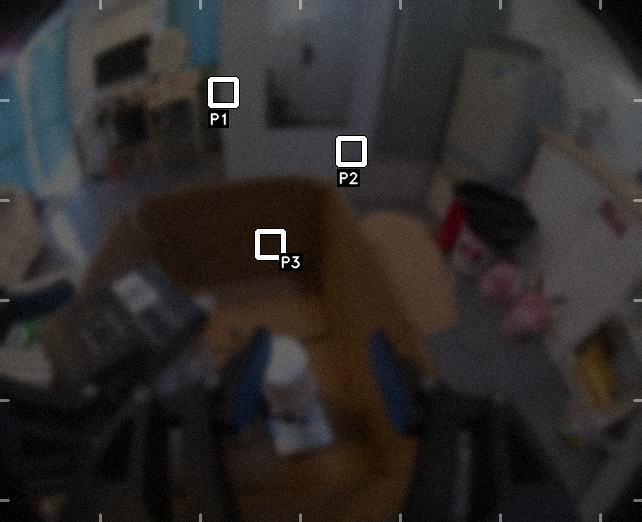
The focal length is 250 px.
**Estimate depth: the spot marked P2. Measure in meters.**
1.196 m

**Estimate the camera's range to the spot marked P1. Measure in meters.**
0.809 m

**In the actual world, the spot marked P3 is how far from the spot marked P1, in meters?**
0.956 m

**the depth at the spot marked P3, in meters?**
0.306 m

